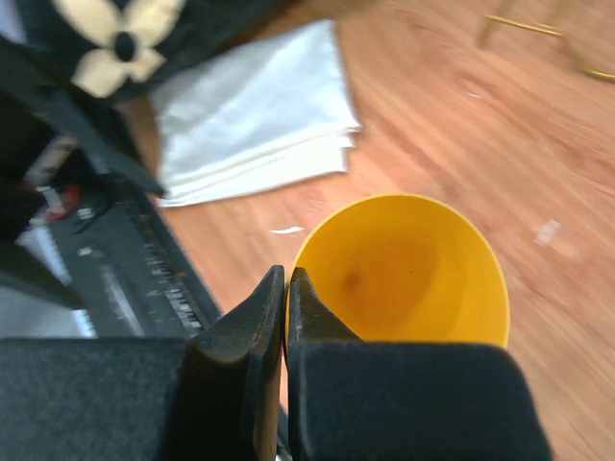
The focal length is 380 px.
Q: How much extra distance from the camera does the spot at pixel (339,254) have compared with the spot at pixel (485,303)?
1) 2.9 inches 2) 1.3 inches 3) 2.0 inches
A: 2) 1.3 inches
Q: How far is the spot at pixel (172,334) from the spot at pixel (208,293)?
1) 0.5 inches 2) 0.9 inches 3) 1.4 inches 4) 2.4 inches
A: 4) 2.4 inches
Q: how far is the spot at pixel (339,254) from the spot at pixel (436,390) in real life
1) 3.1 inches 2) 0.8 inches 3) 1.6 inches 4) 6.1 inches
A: 4) 6.1 inches
